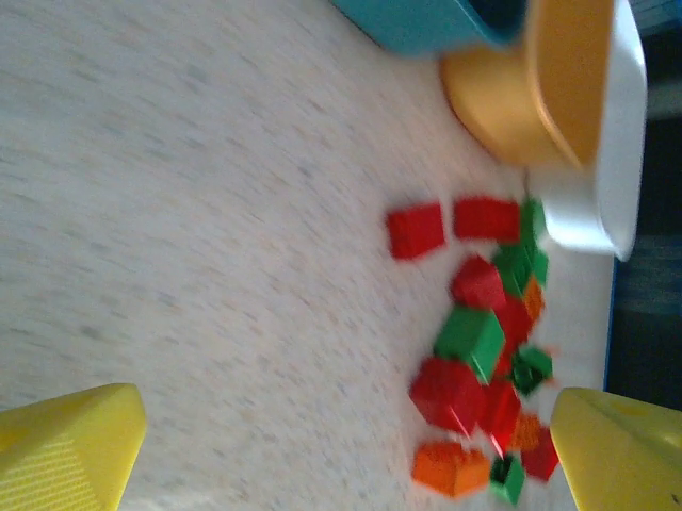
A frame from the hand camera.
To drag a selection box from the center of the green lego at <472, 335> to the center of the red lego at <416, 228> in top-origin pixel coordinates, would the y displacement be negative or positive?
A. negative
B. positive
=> A
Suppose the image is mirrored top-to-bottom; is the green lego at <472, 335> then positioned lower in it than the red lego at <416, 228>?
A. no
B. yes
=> A
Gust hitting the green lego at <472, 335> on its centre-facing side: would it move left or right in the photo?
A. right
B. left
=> A
